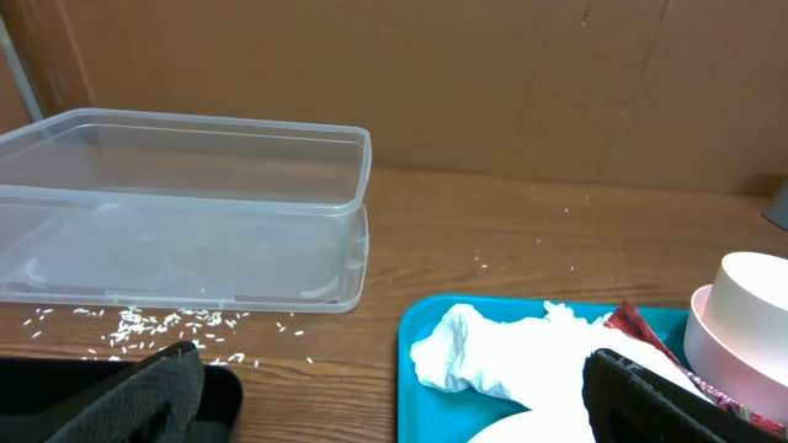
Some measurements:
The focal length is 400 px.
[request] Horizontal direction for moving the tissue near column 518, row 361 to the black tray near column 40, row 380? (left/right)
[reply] left
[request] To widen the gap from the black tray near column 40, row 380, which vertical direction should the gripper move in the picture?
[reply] up
